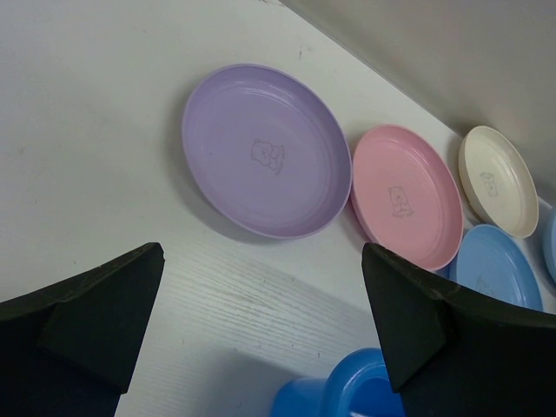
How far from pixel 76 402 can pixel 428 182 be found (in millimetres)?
497

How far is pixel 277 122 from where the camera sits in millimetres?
393

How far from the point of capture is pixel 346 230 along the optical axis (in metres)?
0.403

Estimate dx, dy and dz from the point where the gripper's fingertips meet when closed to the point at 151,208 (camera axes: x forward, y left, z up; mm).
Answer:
(154, 109, 20)

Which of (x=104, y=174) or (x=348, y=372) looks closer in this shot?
(x=348, y=372)

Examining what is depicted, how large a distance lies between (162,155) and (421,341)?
290 millimetres

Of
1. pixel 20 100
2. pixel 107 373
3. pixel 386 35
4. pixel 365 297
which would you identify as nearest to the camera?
pixel 107 373

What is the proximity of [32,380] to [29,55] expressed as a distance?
328 millimetres

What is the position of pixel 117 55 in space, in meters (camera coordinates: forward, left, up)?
(0.330, 0.160, 0.155)

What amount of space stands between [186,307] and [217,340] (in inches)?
1.61

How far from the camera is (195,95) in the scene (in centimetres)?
33.1

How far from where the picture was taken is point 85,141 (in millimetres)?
294

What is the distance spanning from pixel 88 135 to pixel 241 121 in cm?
15.0

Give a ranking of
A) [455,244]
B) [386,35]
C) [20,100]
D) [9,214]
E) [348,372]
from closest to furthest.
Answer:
[348,372] < [9,214] < [20,100] < [455,244] < [386,35]

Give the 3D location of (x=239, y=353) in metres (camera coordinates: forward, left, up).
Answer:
(0.304, 0.037, -0.125)

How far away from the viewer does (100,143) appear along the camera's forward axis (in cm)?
29.9

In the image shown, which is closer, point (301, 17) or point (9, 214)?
point (9, 214)

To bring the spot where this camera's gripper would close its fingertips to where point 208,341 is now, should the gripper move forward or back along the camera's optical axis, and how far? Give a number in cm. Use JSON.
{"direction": "forward", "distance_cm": 14.5}

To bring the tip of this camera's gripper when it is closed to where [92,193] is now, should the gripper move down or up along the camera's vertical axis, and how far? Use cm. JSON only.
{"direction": "up", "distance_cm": 3.3}

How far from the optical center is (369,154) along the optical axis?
448 millimetres

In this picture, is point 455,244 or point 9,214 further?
point 455,244

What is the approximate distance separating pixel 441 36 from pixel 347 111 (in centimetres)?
17.8

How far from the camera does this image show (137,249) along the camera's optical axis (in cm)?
13.0

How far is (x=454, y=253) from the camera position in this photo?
0.446m

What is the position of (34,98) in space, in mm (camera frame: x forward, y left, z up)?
(284, 208, 97)

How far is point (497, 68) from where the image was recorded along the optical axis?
496 mm

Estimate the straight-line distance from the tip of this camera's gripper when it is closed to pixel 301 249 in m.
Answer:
0.220
